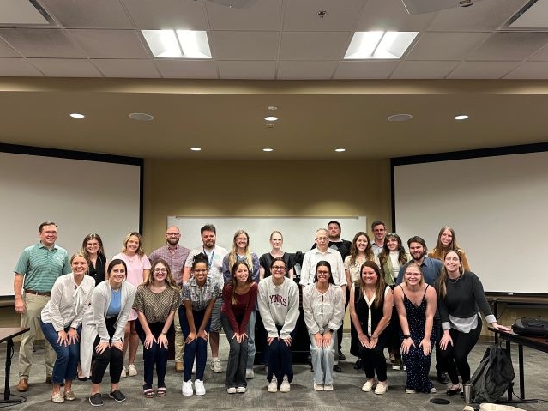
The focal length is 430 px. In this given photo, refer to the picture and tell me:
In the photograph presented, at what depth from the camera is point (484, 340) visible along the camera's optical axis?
6.65m

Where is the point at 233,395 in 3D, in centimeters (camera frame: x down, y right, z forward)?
(172, -37, 386)

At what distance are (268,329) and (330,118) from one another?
2.56 m

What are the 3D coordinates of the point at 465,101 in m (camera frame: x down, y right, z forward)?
(-1.10, 2.03, 4.63)

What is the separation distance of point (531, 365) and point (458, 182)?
296cm

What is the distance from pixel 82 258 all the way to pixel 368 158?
201 inches

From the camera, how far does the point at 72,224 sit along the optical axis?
22.0ft

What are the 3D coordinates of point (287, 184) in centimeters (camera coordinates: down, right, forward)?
(-36, 24, 757)

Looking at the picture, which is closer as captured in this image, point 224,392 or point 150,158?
point 224,392

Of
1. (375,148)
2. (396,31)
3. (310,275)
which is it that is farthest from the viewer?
(375,148)

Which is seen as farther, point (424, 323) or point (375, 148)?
point (375, 148)

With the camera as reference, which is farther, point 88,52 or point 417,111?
point 417,111

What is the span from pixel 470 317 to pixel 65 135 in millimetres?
5431

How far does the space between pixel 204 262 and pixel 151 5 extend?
7.07ft

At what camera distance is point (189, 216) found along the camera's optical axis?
745 cm

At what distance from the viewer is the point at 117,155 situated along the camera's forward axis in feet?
23.5

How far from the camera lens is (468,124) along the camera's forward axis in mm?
5491

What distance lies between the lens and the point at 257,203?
7.53m

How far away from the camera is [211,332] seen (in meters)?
4.59

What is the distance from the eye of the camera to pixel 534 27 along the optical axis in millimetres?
3441

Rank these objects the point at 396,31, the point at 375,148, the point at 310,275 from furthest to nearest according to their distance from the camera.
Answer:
the point at 375,148, the point at 310,275, the point at 396,31

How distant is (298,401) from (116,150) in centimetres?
485

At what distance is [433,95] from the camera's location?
14.5 feet
